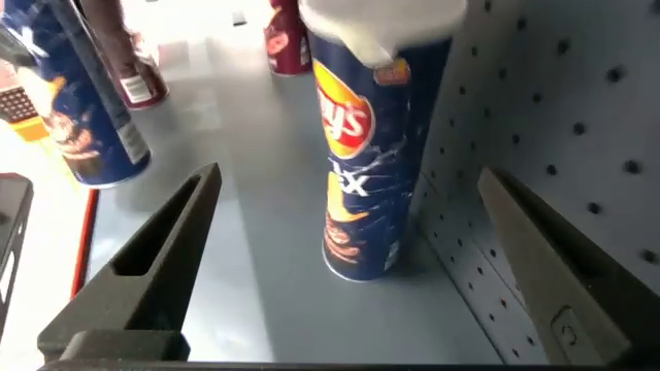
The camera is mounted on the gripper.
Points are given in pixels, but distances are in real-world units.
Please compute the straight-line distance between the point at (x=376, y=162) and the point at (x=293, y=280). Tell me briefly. Straight line: 162mm.
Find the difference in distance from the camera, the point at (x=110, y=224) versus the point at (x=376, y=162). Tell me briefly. 157mm.
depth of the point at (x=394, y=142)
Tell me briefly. It's about 170mm away.
